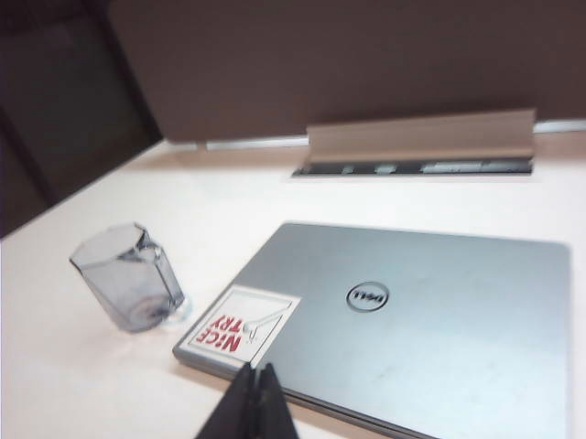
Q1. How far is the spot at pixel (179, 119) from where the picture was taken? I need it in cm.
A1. 96.4 centimetres

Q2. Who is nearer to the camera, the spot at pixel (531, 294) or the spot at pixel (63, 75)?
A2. the spot at pixel (531, 294)

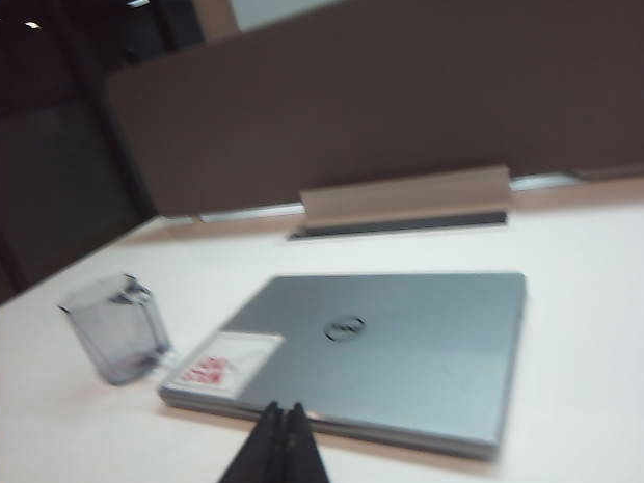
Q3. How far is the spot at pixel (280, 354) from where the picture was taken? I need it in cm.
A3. 47.0 centimetres

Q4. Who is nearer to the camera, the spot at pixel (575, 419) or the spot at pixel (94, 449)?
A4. the spot at pixel (575, 419)

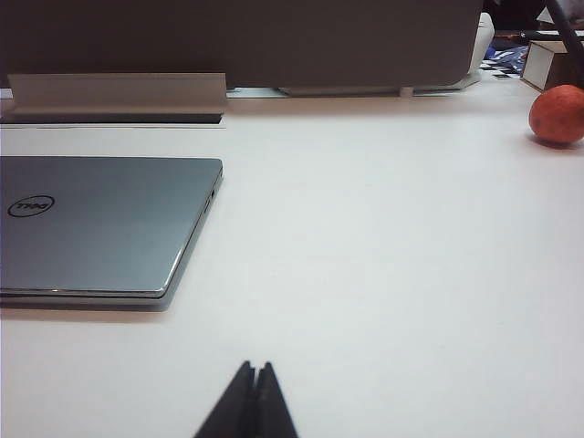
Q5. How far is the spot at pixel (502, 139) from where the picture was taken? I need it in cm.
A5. 58.4 centimetres

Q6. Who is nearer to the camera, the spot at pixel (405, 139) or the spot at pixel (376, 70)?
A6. the spot at pixel (405, 139)

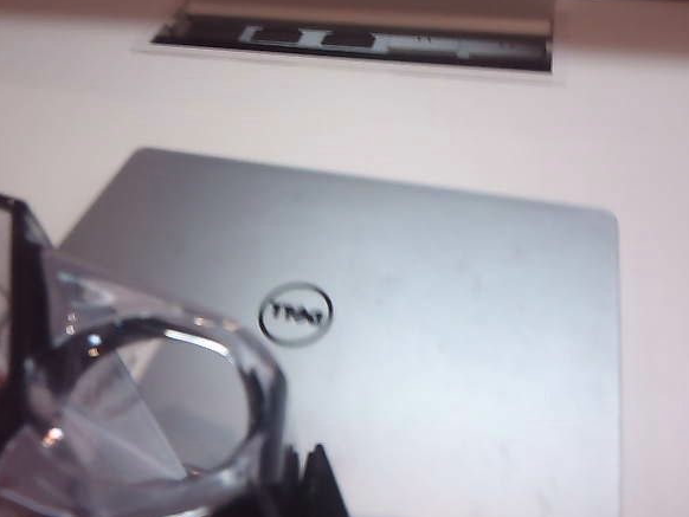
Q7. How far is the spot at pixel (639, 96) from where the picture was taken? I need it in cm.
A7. 41.7 centimetres

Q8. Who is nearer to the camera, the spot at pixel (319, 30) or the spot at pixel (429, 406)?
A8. the spot at pixel (429, 406)

